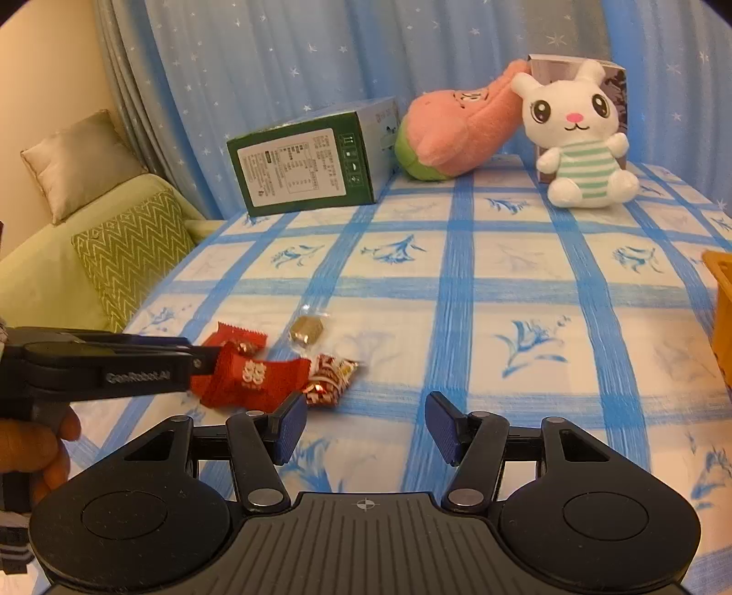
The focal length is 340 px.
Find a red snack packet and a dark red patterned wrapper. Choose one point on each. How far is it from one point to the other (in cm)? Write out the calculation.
Red snack packet: pixel (250, 342), depth ≈ 25.5 cm
Dark red patterned wrapper: pixel (329, 381), depth ≈ 21.0 cm
Difference across the image ≈ 6.9 cm
Depth difference = 25.5 - 21.0 = 4.5 cm
Total distance = √(difference across the image² + depth difference²) = √(6.9² + 4.5²) = 8.2 cm
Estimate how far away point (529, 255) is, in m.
0.29
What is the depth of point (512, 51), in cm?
46.5
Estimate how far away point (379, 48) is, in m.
0.60
